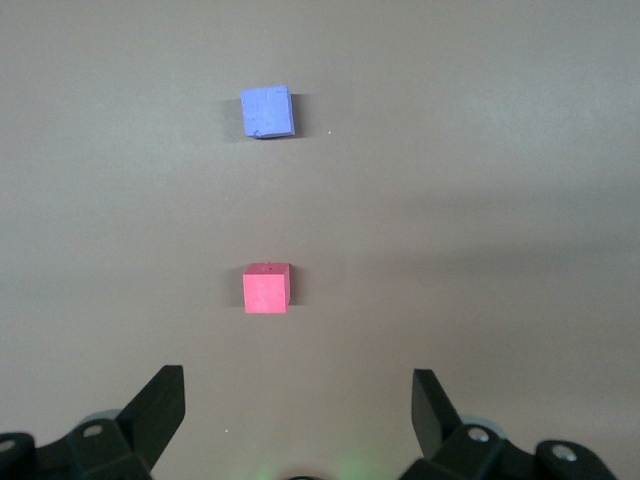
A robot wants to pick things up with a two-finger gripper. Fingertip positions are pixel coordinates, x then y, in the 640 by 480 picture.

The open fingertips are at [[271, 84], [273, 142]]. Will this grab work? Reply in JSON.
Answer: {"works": true}

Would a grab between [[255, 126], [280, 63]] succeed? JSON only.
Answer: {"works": false, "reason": "finger_hits_object"}

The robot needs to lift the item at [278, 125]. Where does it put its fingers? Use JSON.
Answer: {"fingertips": [[240, 116], [299, 111]]}

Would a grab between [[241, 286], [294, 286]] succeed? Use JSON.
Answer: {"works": true}

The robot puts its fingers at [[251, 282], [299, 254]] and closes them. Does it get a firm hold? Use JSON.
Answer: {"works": false, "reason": "finger_hits_object"}

